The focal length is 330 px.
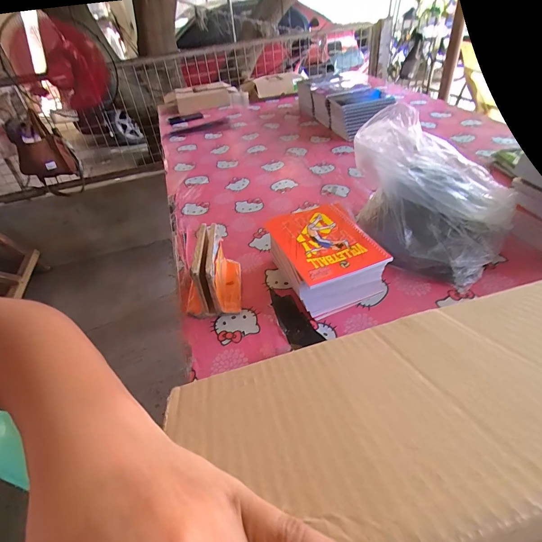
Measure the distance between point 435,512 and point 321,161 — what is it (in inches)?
42.23

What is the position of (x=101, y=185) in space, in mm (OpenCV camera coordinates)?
(-1060, -536, 2073)

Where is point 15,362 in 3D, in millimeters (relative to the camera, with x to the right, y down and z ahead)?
(-171, 61, 222)

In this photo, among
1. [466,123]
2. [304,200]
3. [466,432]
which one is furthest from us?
[466,123]

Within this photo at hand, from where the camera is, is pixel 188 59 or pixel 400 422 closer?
pixel 400 422

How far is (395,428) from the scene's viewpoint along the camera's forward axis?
0.599ft

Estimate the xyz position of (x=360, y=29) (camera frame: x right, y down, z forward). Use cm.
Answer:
(58.8, -158.7, 218.2)

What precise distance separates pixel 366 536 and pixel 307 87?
61.46 inches

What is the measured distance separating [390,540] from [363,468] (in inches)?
1.31

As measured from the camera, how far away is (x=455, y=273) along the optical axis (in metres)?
0.608

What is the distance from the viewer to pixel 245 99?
1.880 metres

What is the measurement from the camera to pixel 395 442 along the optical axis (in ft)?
0.571

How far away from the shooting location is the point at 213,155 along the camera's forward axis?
4.127 ft

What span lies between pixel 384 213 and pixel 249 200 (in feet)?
1.363

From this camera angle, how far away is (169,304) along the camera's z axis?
2022 millimetres

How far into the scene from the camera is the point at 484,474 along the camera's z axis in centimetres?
14.7

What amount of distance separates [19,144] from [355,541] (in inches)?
90.04

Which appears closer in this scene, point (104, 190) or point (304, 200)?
point (304, 200)

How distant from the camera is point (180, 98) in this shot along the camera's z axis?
163.0 centimetres

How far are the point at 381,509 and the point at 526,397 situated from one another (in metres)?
0.110

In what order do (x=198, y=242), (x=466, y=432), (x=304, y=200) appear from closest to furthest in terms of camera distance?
(x=466, y=432) → (x=198, y=242) → (x=304, y=200)

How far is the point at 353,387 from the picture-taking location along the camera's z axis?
8.79 inches

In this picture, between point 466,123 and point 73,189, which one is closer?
point 466,123
